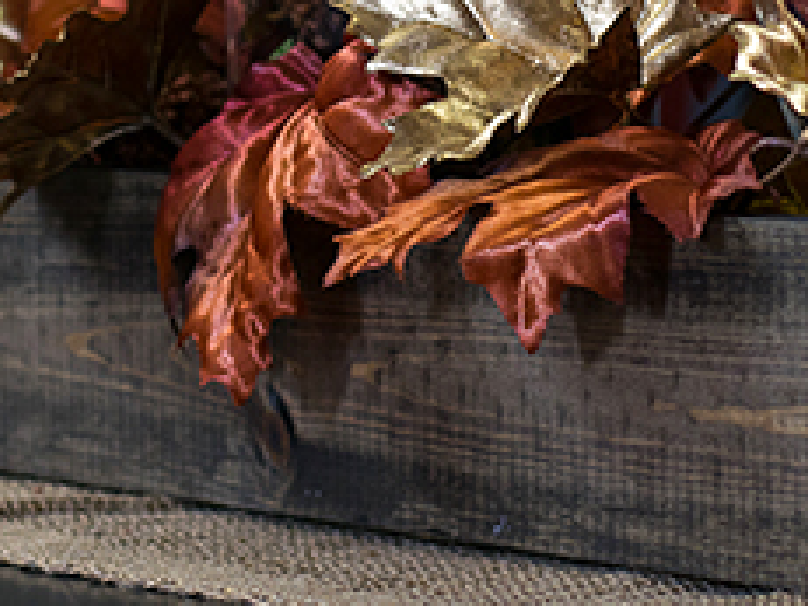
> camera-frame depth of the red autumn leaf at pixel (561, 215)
It's 1.079 meters away.
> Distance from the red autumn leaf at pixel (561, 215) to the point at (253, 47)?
About 0.154 meters.
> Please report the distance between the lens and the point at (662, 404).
It's roughly 1.094 meters from the lens.
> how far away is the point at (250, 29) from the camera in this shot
Approximately 1.200 meters.
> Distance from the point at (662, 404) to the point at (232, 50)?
Looks like 0.188 meters.
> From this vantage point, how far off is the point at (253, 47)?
About 1.200 meters from the camera.
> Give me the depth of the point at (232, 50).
About 1.207 meters from the camera.
